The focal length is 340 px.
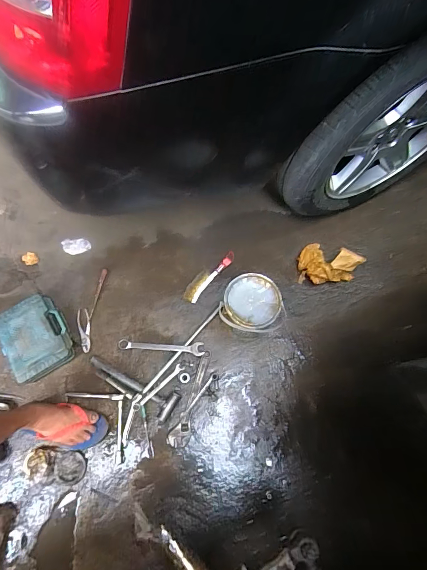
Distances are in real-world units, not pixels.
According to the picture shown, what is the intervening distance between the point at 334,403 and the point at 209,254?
2.037 feet

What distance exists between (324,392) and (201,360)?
0.393 m

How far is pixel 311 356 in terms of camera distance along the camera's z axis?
1111mm

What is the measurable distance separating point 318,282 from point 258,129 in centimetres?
57.6

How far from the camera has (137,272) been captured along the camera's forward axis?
116.2 centimetres

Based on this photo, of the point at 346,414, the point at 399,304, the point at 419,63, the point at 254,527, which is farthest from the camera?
the point at 399,304

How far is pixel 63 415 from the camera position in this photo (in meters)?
0.971

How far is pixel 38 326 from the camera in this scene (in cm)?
104.0

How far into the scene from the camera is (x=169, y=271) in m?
1.172

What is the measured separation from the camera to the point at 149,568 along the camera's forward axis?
2.950ft

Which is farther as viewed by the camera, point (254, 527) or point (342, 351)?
point (342, 351)

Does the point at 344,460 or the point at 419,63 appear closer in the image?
the point at 419,63

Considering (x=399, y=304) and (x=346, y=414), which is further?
(x=399, y=304)

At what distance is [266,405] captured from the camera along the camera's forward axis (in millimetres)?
1052

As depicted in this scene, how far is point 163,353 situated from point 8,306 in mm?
524

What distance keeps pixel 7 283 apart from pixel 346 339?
1.149m

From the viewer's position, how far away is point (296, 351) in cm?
111.1

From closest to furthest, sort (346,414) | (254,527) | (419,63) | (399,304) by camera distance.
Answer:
(419,63) → (254,527) → (346,414) → (399,304)

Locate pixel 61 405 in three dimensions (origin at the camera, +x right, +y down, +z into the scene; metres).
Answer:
(-0.450, 0.356, 1.010)

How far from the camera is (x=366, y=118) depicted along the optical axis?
0.789 metres

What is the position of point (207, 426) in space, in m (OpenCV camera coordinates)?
(-0.019, 0.420, 1.025)

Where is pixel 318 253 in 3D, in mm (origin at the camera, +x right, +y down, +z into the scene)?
(371, -113, 1207)

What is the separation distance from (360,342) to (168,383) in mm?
641
